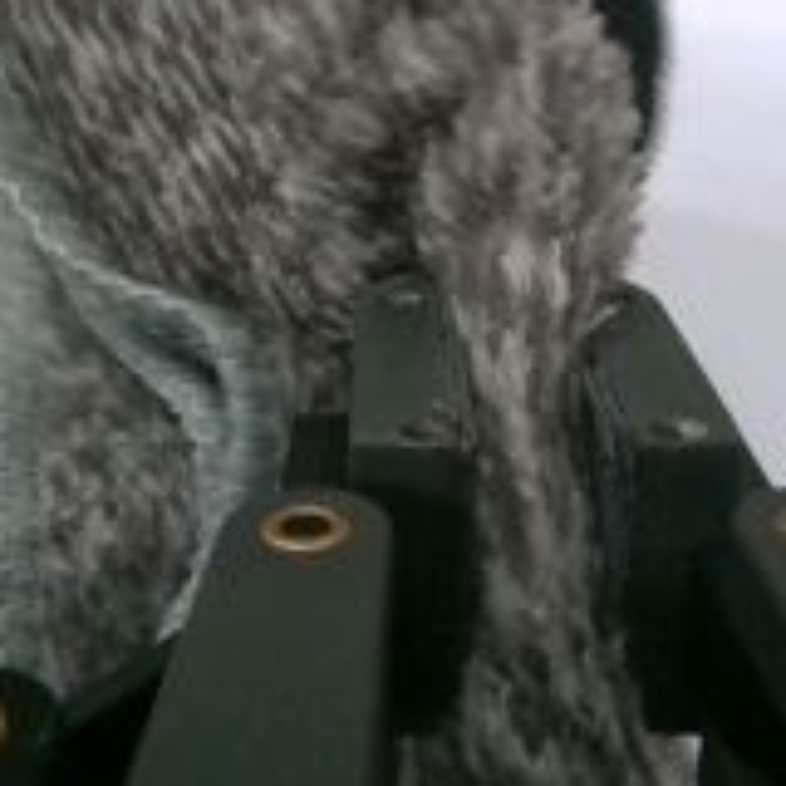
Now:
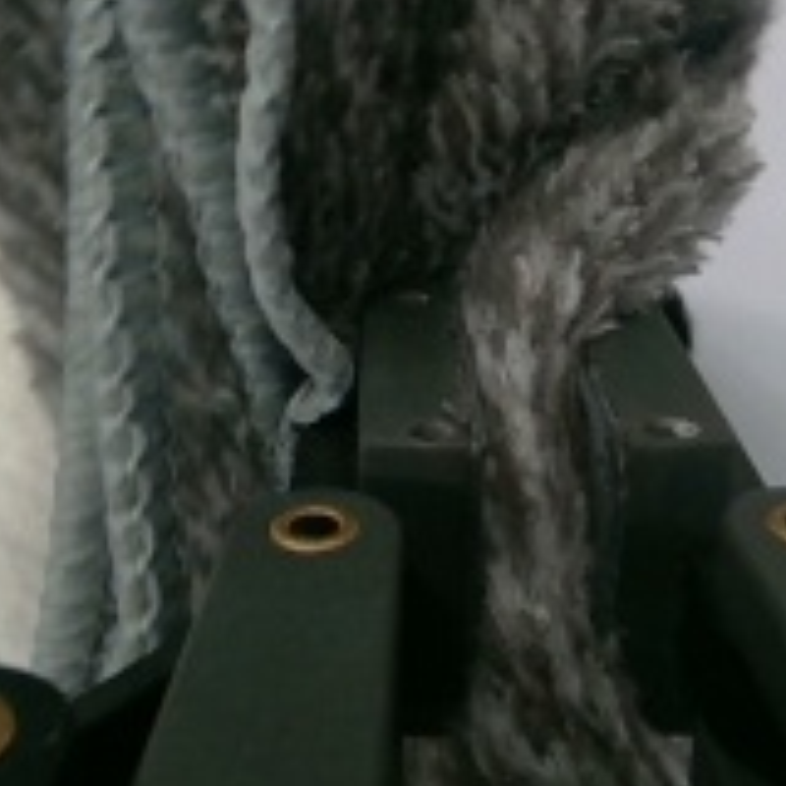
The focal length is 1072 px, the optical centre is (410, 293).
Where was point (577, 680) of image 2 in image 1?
moved
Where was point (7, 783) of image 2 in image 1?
on the gripper
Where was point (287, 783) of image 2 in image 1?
on the gripper
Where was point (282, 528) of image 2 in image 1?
on the gripper
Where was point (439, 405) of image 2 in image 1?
on the gripper
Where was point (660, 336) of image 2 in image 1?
on the gripper
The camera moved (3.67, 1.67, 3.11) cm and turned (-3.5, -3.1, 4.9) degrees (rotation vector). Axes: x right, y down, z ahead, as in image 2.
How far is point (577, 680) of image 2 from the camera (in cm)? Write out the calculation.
Match in image 1: it moved, so can't triangulate
Depth ≈ 8.1 cm
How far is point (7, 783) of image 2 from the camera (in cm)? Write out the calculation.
Match in image 1: it moves with the camera, so can't triangulate
Depth ≈ 5.3 cm
